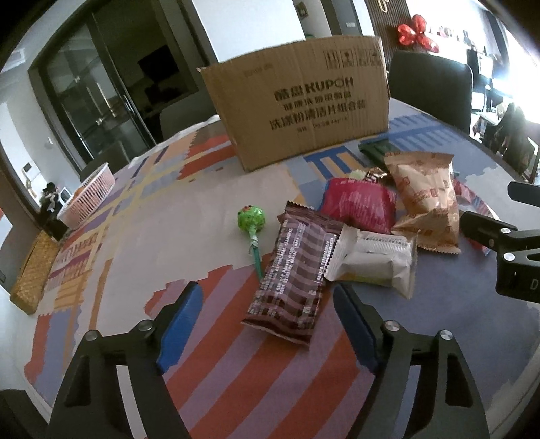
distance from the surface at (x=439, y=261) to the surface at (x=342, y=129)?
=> 20.3 cm
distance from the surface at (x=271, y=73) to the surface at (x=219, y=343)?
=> 25.8 cm
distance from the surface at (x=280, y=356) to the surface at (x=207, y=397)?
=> 6.1 cm
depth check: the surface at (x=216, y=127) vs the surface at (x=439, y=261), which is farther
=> the surface at (x=216, y=127)
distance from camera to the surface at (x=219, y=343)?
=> 13.1 cm
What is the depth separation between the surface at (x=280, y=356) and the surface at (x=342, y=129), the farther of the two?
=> 12.5 cm
